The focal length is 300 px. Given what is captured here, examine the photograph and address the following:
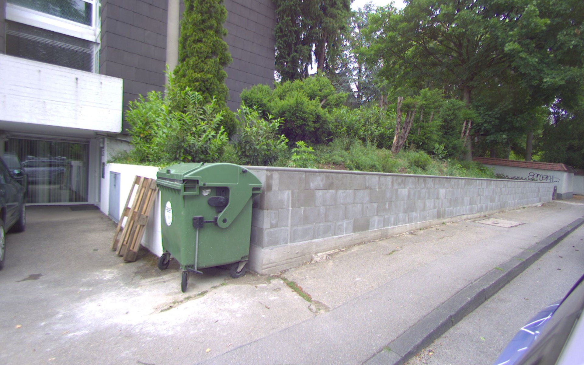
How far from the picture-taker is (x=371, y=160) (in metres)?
7.81

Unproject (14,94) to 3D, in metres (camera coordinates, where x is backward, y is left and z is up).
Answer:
(-6.39, 5.80, 1.73)

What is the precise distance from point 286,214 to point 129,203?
8.73 ft

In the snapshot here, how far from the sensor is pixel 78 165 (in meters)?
9.63

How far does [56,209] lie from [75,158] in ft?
6.48

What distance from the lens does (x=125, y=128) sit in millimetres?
8143

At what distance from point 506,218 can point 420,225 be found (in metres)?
4.17

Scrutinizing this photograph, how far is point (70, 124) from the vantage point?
705 cm

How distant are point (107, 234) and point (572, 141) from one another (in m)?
26.7

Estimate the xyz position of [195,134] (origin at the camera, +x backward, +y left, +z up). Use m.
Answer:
(-4.98, 1.53, 0.70)

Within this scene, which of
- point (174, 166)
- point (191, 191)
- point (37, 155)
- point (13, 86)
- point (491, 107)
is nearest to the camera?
point (191, 191)

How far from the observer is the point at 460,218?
28.0 feet

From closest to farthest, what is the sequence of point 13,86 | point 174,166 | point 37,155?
point 174,166
point 13,86
point 37,155

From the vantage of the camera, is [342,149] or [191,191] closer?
[191,191]

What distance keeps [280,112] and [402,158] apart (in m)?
5.41

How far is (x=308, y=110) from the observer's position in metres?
6.82

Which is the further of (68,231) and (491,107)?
(491,107)

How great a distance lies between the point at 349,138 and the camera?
1034 centimetres

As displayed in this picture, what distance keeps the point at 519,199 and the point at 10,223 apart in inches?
634

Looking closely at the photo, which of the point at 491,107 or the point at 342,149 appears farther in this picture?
the point at 491,107

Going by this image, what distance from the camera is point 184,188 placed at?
334cm

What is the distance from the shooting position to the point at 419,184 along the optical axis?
6.86 metres

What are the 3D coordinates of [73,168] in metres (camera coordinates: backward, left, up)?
(-9.53, 6.79, 0.33)
